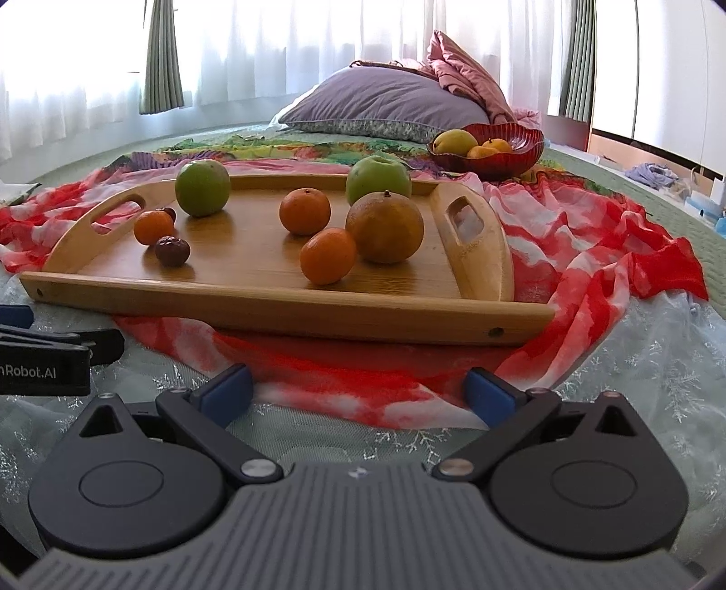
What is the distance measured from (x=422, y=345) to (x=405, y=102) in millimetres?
893

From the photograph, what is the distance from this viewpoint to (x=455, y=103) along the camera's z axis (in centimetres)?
84.0

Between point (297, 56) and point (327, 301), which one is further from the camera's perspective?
point (297, 56)

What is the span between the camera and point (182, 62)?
1.325m

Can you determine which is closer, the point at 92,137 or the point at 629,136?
the point at 629,136

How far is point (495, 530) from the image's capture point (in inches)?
1.53

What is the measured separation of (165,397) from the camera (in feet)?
0.254

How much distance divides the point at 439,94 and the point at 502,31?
0.914 metres

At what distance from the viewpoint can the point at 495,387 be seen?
99 millimetres

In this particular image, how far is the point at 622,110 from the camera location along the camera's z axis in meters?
0.953

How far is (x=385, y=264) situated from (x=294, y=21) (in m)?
1.695

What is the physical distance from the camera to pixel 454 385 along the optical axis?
0.466ft

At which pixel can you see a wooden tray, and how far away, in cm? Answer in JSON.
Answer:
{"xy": [282, 309], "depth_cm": 15.8}

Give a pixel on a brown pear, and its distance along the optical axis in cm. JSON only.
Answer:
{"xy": [385, 226], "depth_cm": 20.0}

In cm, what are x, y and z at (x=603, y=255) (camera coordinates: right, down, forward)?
(22.5, -3.1, 25.2)

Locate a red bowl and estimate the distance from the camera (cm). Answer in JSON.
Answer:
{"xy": [521, 156], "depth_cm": 45.9}

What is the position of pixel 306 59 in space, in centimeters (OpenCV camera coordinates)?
(-26.1, -112.8, 137.9)

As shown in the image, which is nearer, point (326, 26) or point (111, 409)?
point (111, 409)

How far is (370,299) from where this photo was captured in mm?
155

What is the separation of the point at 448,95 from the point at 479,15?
90.4 centimetres
